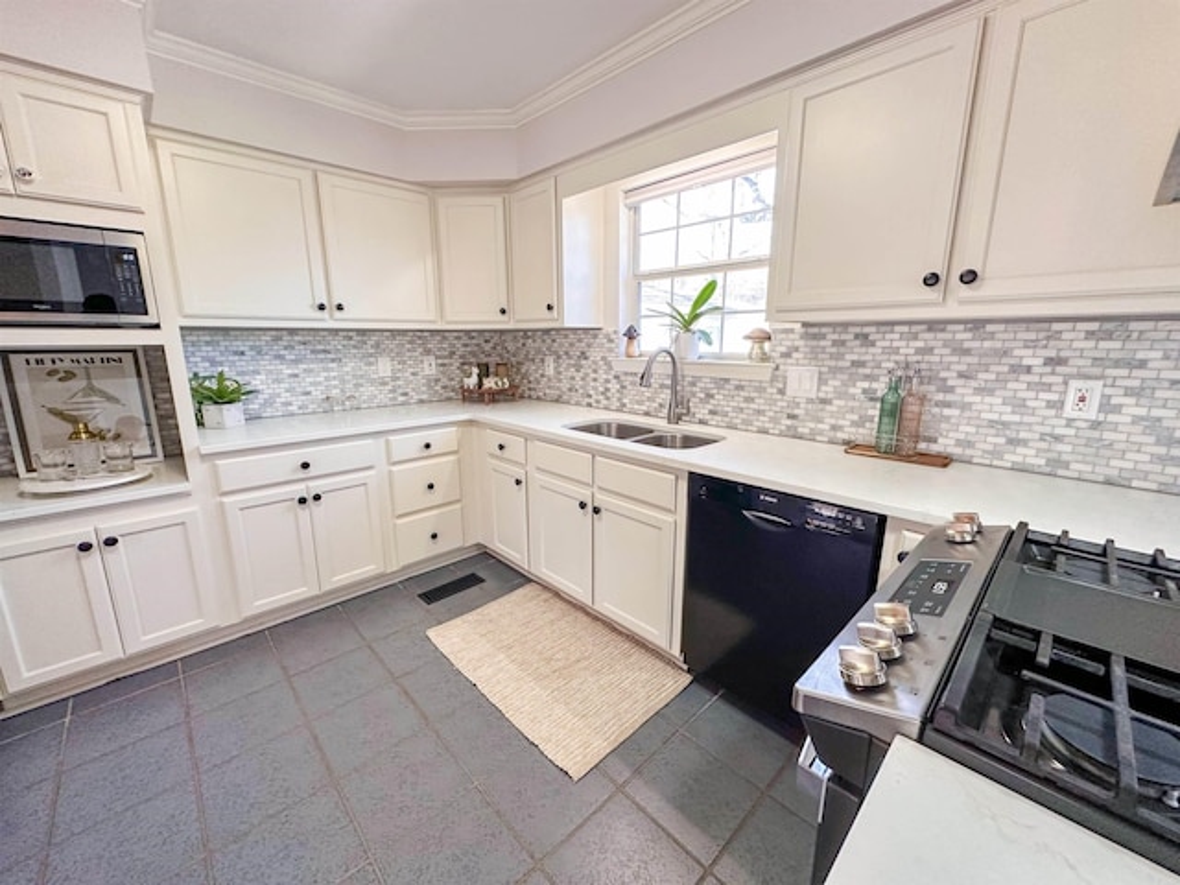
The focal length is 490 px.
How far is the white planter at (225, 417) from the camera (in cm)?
232.8
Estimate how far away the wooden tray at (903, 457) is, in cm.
165.9
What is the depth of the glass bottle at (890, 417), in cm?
169.8
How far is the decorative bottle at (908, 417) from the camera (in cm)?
169.4
